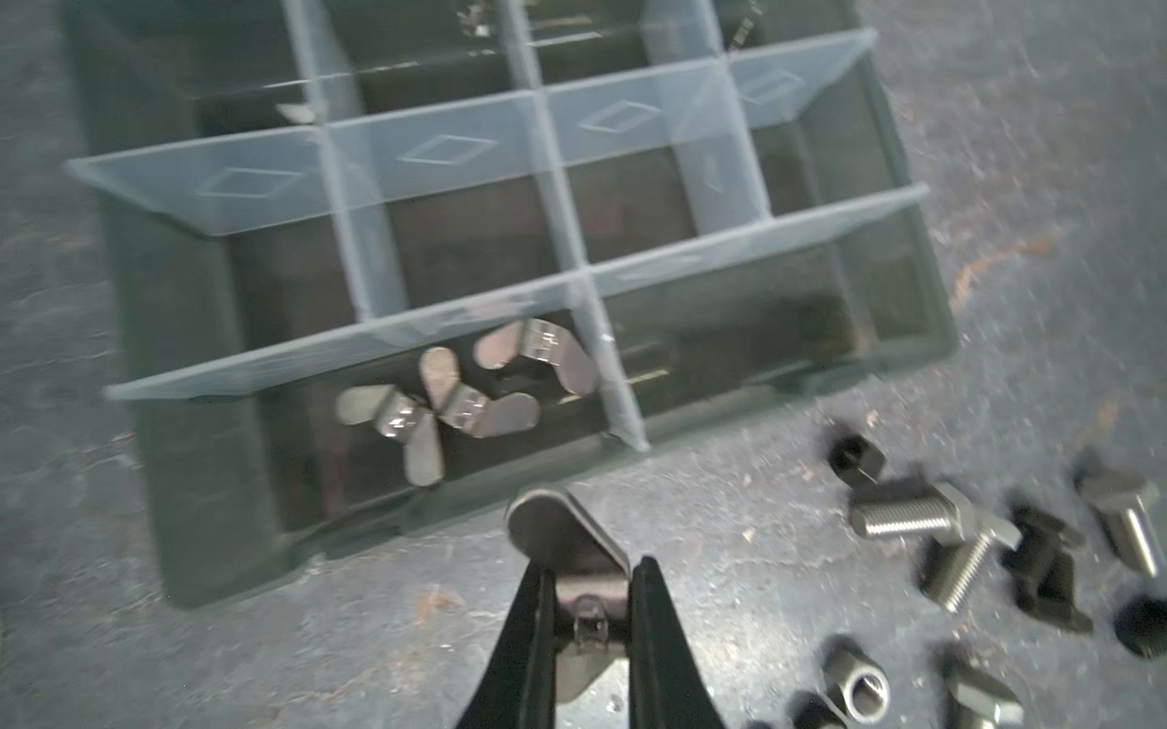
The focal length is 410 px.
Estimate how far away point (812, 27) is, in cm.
19.7
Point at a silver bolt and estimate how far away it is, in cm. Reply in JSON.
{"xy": [962, 565], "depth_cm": 19.9}
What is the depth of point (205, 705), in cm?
16.2
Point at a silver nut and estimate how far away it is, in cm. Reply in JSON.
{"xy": [857, 679], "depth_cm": 19.3}
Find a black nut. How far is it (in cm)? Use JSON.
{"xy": [857, 459], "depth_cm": 19.4}
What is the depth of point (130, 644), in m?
0.160
